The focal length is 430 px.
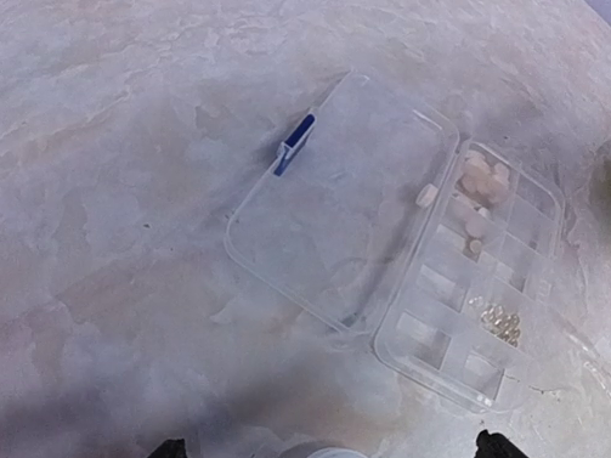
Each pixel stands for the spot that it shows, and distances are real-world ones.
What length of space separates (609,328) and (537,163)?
10.9 cm

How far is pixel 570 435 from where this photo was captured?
159 millimetres

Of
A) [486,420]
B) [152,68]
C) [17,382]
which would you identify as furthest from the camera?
[152,68]

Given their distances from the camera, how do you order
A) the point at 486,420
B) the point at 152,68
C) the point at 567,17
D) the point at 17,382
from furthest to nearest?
the point at 567,17 → the point at 152,68 → the point at 486,420 → the point at 17,382

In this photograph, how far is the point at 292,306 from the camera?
0.164 m

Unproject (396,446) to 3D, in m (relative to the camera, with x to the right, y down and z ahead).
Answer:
(0.034, 0.082, 0.145)

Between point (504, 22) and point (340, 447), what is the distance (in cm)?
35.3

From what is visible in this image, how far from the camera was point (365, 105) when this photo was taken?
223 mm

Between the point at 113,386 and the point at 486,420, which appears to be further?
the point at 486,420

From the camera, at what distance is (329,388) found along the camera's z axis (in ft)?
0.497

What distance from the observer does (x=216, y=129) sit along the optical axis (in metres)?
0.196

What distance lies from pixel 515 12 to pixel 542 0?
0.282 ft

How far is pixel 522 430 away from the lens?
0.157m

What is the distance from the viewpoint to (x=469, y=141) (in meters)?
0.229

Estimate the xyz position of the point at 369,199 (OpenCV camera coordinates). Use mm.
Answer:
(29, -13, 194)

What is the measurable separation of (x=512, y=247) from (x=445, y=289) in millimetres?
51

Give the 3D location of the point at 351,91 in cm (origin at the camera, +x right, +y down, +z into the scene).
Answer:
(2.5, -7.5, 22.6)

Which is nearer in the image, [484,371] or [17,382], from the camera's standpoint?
[17,382]

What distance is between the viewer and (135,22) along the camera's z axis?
221mm

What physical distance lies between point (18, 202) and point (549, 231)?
26.6 centimetres

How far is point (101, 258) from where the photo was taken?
156 mm

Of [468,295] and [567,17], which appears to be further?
[567,17]

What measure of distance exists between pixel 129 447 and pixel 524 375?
0.166 meters
